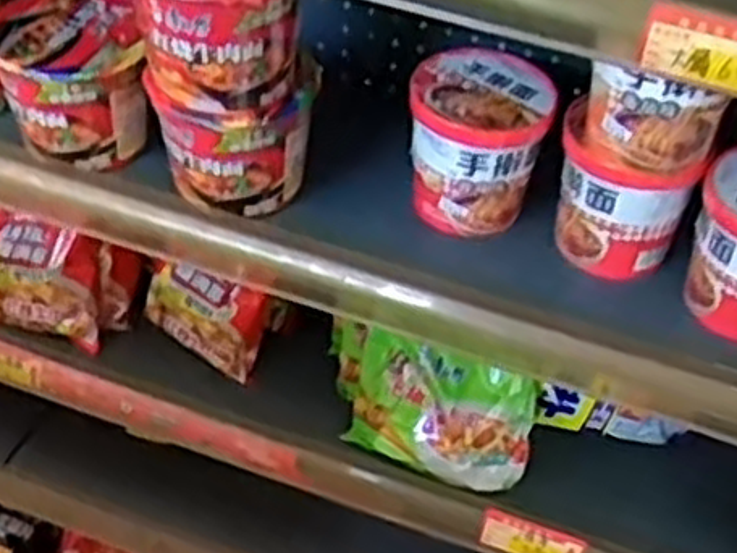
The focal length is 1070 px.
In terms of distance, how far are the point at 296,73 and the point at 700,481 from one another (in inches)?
21.24

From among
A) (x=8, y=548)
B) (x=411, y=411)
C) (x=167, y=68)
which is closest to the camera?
(x=167, y=68)

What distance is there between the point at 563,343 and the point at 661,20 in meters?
0.273

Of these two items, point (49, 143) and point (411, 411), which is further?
point (411, 411)

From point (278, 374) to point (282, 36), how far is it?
0.404 metres

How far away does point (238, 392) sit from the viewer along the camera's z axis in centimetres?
106.7

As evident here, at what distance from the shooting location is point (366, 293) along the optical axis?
2.792ft

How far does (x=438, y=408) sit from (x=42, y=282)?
1.373ft

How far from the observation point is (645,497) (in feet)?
3.265

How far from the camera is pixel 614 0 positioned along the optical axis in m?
0.627

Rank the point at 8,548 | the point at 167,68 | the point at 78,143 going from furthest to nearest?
the point at 8,548
the point at 78,143
the point at 167,68

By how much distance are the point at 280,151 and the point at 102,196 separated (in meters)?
0.163

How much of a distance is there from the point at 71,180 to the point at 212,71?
0.643 ft

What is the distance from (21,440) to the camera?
128.3 centimetres

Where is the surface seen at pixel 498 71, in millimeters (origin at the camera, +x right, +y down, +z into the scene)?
(104, -163, 868)

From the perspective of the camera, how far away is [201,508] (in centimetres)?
122.7

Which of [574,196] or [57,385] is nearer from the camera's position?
[574,196]

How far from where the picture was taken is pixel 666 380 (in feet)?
2.577

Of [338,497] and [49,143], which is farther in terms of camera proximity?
[338,497]

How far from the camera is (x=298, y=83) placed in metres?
0.848

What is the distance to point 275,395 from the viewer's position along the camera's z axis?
1.068m

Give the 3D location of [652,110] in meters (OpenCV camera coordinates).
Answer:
(0.195, -0.113, 0.742)

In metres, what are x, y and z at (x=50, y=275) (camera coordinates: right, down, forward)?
(-0.316, 0.000, 1.085)
